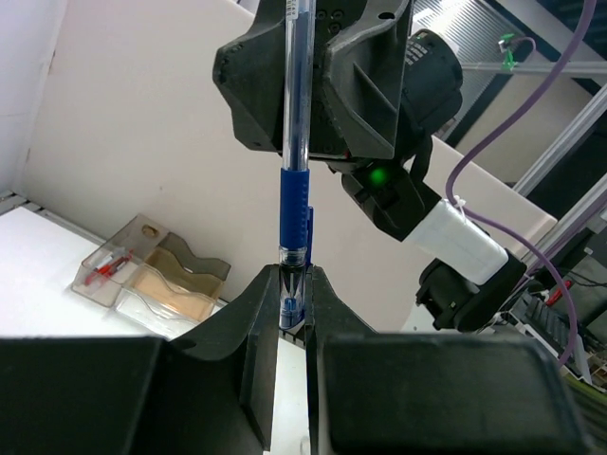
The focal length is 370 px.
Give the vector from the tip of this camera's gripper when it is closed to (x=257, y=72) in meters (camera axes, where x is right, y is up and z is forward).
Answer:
(-0.014, 0.082, 0.003)

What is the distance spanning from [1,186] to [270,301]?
0.898 m

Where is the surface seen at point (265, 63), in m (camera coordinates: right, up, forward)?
(-0.018, 0.070, 0.157)

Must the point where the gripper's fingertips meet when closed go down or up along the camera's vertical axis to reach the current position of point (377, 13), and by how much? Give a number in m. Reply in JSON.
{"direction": "up", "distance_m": 0.122}

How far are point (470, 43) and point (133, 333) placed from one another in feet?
11.392

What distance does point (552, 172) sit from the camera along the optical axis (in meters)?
1.090

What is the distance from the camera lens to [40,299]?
23.54 inches

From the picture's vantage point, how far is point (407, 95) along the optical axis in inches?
10.81

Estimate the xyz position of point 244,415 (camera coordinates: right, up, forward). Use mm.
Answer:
(-12, -37, 72)

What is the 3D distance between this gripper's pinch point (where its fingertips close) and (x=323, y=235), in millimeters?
715

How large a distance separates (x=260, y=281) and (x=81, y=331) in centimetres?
60.4

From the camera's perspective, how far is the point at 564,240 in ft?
2.628

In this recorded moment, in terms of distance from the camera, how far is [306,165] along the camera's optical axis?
5.16 inches

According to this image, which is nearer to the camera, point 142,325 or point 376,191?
point 376,191

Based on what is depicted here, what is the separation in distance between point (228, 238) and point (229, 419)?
2.687 ft

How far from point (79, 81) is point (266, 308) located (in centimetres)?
81.8

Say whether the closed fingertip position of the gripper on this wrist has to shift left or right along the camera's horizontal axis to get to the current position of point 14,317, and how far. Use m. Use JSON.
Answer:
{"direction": "left", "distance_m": 0.432}

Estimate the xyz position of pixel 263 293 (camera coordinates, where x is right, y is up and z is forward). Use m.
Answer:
(-0.013, -0.019, 0.110)

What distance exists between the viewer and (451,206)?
0.375 meters

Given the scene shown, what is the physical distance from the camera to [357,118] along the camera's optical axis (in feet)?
0.488

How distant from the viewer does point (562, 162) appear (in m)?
1.079

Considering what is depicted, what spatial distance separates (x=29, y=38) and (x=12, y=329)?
0.482 m

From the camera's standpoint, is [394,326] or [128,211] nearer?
[128,211]

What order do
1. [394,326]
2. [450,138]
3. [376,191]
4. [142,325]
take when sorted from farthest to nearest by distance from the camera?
[450,138]
[394,326]
[142,325]
[376,191]

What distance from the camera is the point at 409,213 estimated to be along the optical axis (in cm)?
32.4

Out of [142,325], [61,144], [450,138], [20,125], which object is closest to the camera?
[142,325]

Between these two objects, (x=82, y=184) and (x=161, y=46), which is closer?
(x=161, y=46)
